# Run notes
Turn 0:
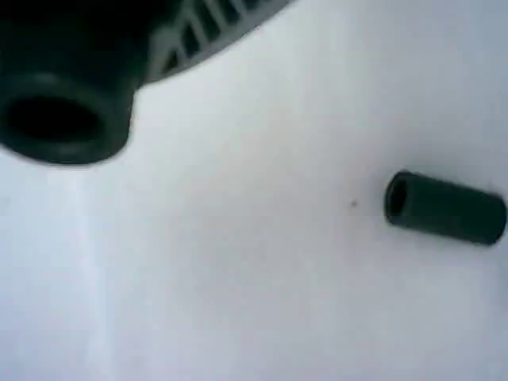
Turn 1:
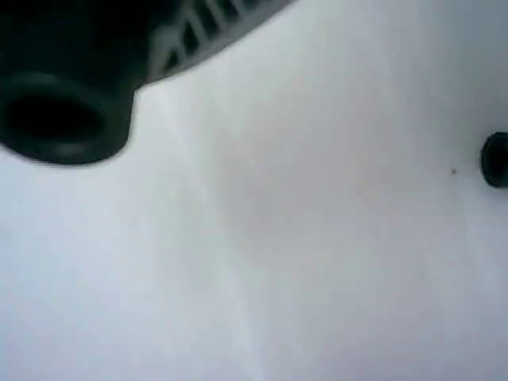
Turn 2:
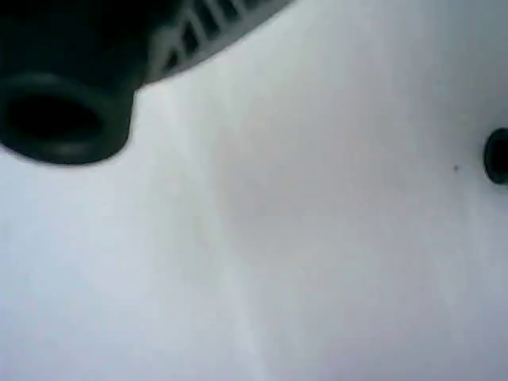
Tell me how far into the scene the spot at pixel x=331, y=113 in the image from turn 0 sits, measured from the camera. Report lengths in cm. about 23.5 cm
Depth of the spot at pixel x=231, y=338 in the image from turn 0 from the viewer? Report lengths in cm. about 24.3 cm
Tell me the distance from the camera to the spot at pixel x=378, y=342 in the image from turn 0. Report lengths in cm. about 23.6 cm
